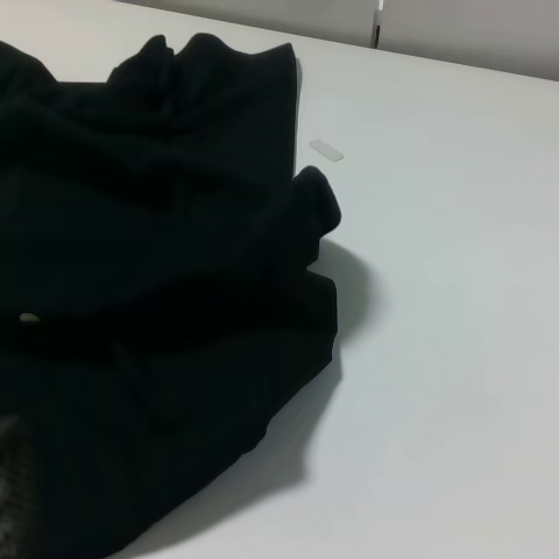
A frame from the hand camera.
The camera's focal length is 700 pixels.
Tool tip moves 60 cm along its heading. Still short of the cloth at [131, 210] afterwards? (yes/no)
no
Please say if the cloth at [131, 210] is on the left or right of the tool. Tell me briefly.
The cloth at [131, 210] is positioned to the gripper's left.
